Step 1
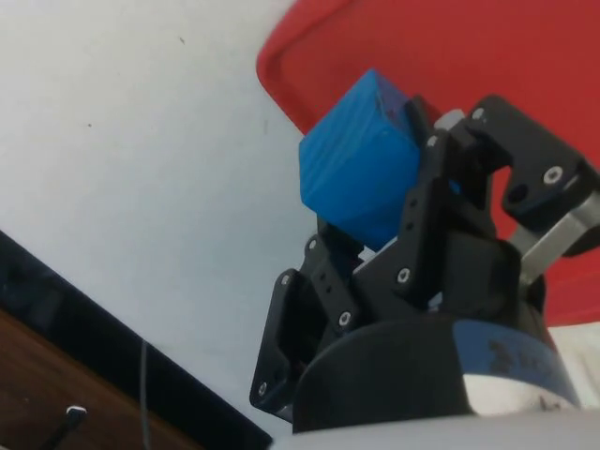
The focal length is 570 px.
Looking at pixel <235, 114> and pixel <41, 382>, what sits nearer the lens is pixel <235, 114>.
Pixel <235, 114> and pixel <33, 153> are 18.1 cm apart.
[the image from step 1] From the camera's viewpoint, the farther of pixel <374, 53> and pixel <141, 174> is pixel <141, 174>.
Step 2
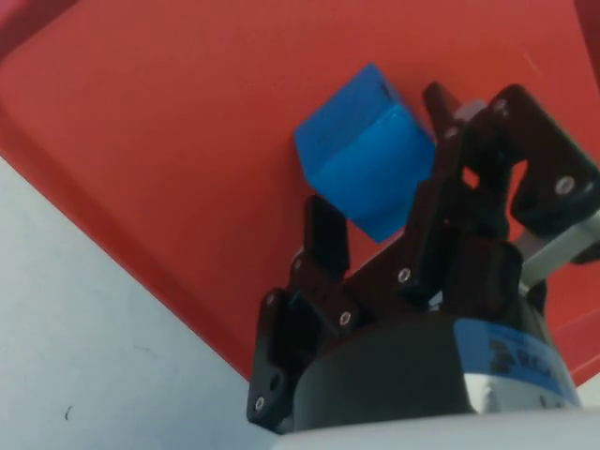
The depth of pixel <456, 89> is 27.2 cm.
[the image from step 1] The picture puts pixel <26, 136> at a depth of 45.9 cm.
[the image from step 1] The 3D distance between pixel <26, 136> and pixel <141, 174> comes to 9.2 cm.
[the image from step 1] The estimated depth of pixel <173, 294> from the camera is 60.1 cm.
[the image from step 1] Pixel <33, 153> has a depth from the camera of 47.2 cm.
